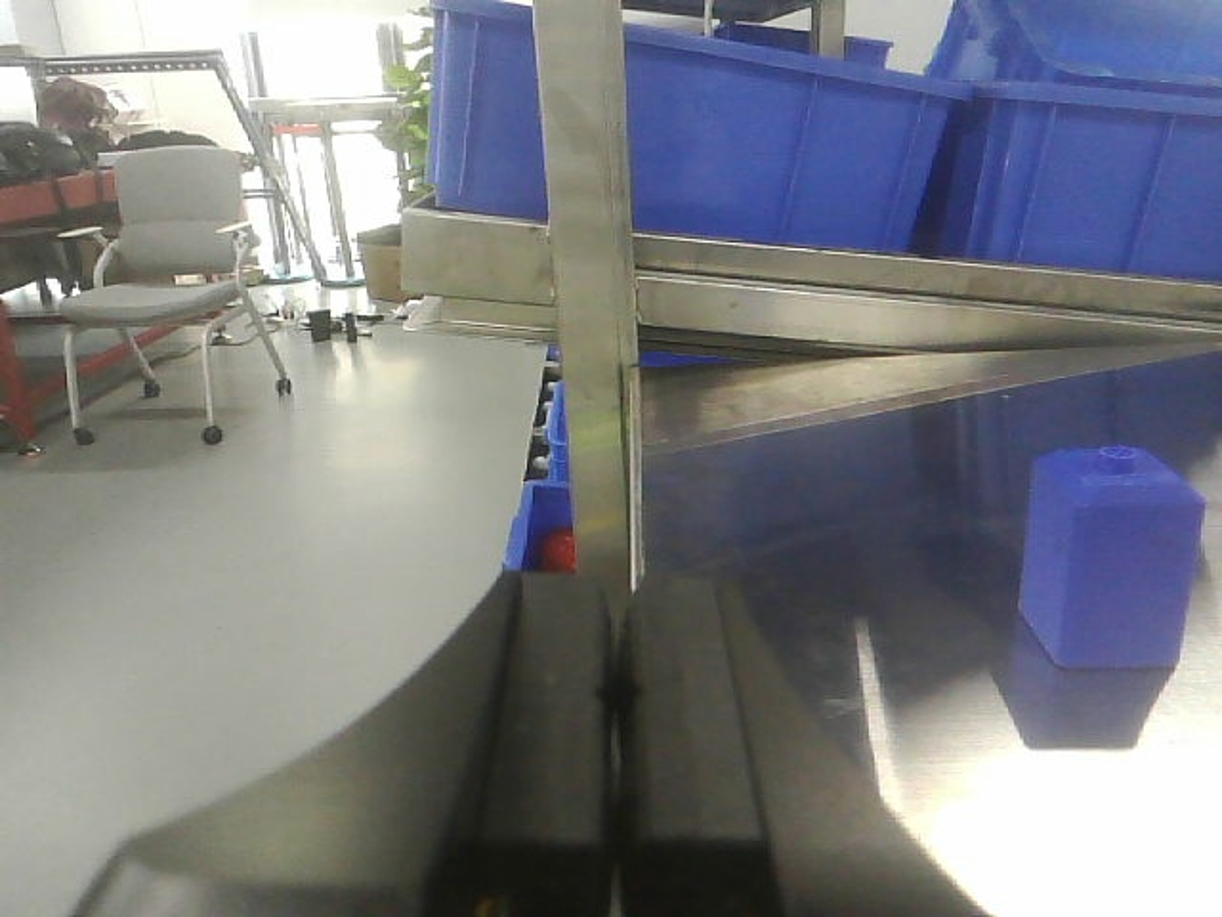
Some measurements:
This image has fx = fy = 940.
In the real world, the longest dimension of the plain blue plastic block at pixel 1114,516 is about 0.081 meters.
